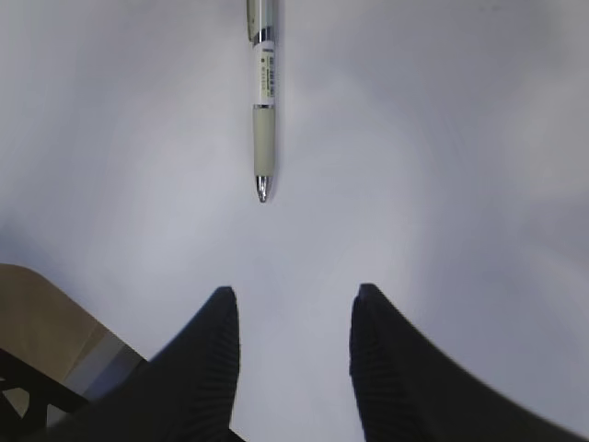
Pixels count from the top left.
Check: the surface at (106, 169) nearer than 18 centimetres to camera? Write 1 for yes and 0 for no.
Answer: 0
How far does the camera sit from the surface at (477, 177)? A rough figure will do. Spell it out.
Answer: twenty-four centimetres
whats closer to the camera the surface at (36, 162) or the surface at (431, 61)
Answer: the surface at (431, 61)
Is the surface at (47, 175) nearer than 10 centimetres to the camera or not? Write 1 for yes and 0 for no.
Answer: 0
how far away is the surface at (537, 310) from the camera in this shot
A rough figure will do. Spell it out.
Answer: twenty-four centimetres
